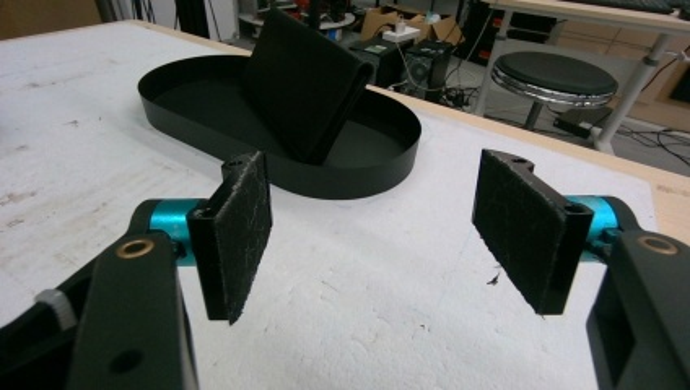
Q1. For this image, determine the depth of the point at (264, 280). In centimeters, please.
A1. 20.7 centimeters

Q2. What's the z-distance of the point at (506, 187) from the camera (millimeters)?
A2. 97 millimeters

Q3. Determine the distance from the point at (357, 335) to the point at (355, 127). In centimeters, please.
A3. 23.0 centimeters

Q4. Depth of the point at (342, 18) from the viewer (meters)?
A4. 2.852 meters

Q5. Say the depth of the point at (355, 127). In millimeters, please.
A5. 363 millimeters

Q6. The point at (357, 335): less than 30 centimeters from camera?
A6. yes

